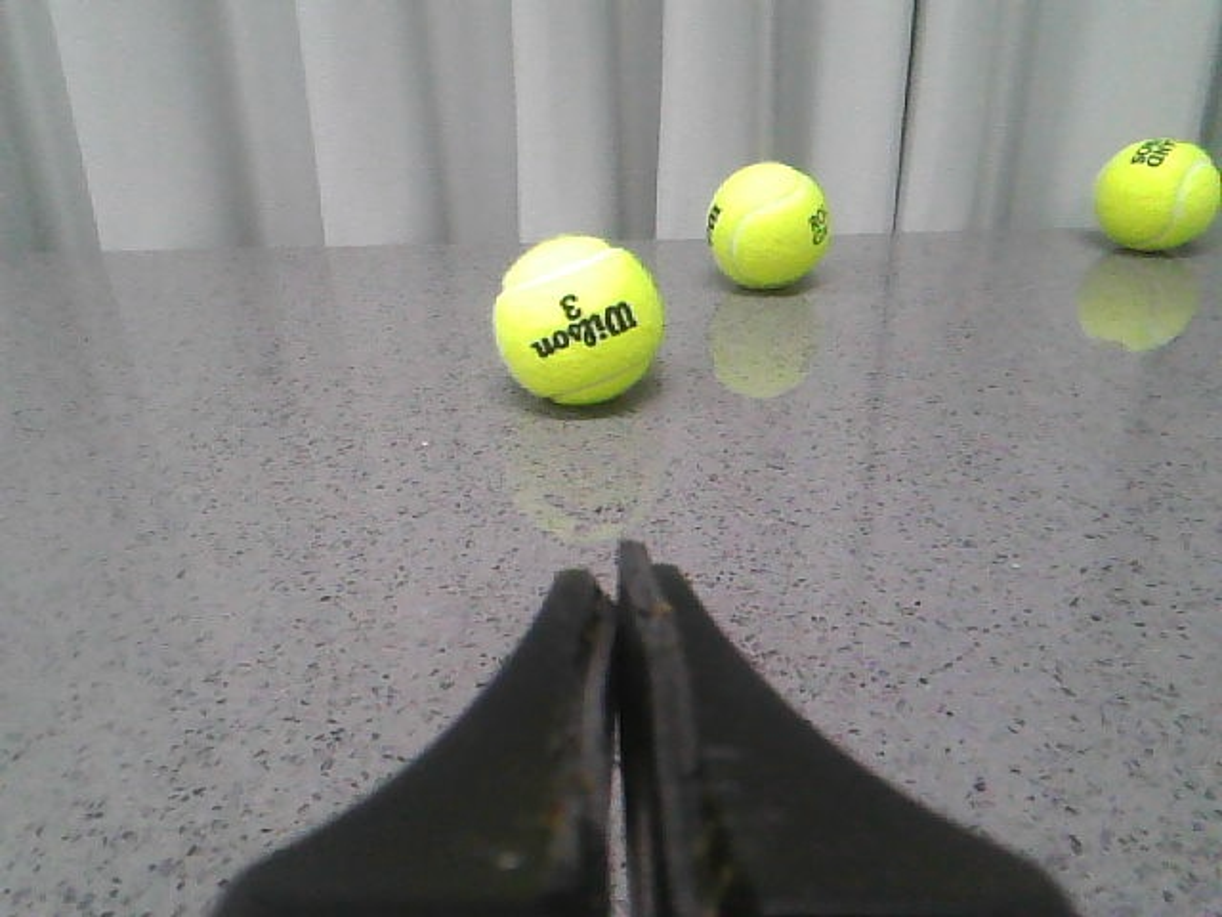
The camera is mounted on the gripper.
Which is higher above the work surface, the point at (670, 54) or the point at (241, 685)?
the point at (670, 54)
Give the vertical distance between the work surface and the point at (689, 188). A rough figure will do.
~0.04 m
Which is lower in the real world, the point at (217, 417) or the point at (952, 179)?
the point at (217, 417)
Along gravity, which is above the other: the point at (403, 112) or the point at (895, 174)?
the point at (403, 112)
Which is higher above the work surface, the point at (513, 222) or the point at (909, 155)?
the point at (909, 155)
